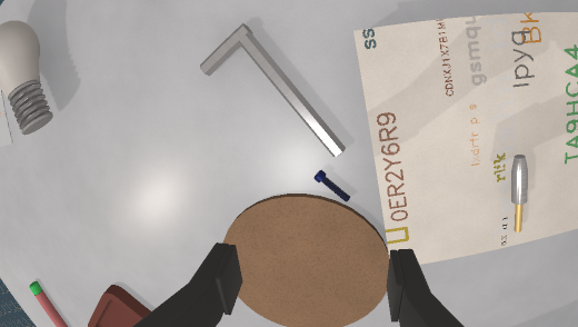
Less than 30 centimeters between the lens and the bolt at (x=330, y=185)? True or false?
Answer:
true
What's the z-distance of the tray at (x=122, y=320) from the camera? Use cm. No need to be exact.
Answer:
about 26 centimeters
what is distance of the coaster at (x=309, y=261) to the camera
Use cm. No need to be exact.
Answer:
about 19 centimeters
